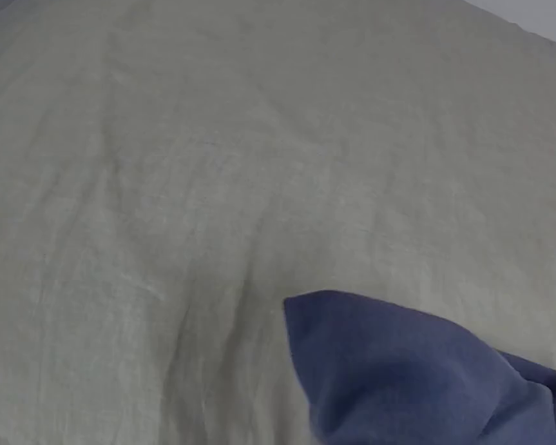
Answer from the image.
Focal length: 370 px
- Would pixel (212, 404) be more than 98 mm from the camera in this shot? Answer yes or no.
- Yes.
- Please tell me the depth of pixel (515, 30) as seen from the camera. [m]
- ~0.724 m.
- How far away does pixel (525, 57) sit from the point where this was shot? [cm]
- ~58.9 cm.
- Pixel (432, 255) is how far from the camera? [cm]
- ~25.8 cm.
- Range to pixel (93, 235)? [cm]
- ~25.8 cm.
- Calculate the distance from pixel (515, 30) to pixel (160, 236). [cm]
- ~93.1 cm.
